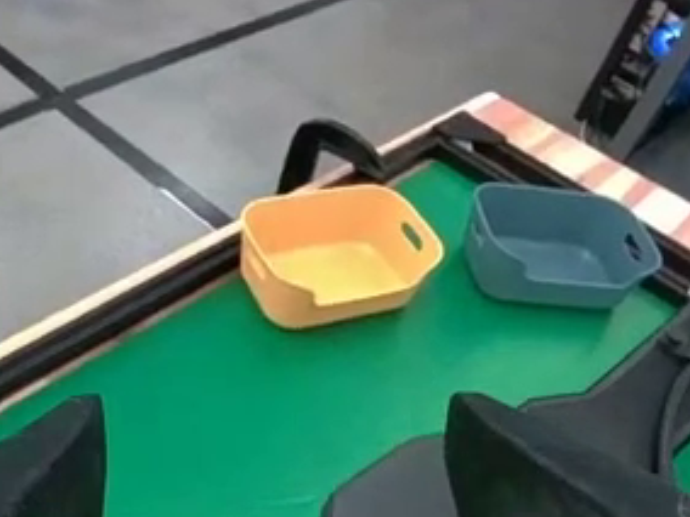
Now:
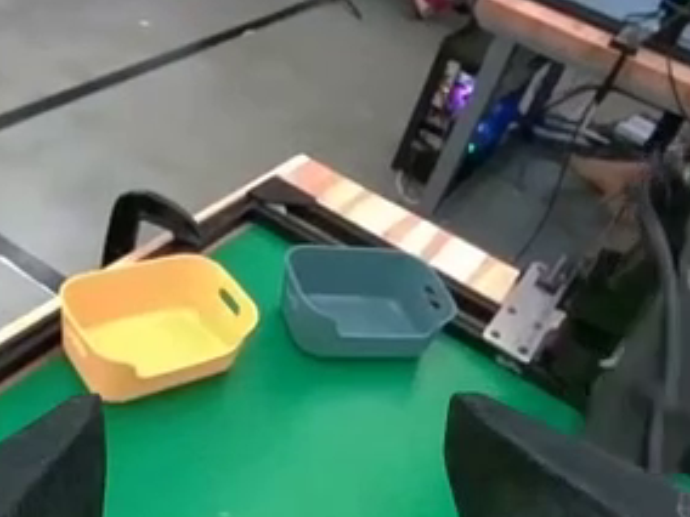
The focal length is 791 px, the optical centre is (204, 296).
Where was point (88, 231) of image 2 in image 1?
[253, 167]
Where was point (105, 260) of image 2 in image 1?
[283, 188]
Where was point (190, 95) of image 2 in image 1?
[362, 34]
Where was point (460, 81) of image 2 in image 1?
[666, 22]
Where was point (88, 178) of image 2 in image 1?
[256, 115]
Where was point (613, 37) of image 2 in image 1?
out of view
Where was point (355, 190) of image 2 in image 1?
[548, 131]
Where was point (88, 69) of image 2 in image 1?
[258, 5]
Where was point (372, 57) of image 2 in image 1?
out of view
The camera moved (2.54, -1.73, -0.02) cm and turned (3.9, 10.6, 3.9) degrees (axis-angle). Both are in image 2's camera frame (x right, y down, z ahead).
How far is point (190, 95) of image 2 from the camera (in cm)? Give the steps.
Match in image 1: (362, 34)
Lens distortion: small
Without the rotation = (362, 34) rotated by (-3.9, -10.6, -3.9) degrees = (196, 92)
Disparity in x = 196 - 190 = 6 px, too small to triangulate
Depth ≈ 328.5 cm
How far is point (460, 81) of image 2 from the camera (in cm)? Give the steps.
Match in image 1: (666, 22)
Lens distortion: small
Without the rotation = (666, 22) rotated by (-3.9, -10.6, -3.9) degrees = (465, 78)
Disparity in x = 465 - 460 = 5 px, too small to triangulate
Depth ≈ 300.8 cm
